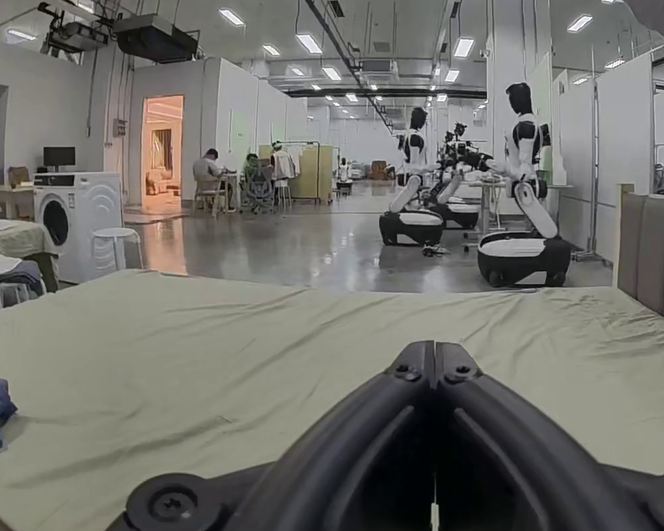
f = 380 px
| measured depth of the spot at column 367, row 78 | 847.7 cm |
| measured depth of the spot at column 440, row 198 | 529.4 cm |
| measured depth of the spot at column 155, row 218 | 645.7 cm |
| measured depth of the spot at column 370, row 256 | 404.1 cm |
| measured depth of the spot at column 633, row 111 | 206.6 cm |
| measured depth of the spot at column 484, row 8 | 581.6 cm |
